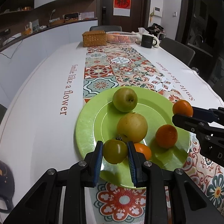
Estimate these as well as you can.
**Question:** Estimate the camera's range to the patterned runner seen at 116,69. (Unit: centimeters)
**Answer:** 36.0cm

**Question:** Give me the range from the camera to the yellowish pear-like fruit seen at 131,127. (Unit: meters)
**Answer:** 0.146m

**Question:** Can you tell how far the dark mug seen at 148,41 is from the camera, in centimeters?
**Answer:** 59.3cm

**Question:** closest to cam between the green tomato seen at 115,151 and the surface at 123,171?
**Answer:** The green tomato seen at 115,151

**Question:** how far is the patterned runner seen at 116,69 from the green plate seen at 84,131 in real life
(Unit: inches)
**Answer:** 10.7in

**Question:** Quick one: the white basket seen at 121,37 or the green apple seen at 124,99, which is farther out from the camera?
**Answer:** The white basket

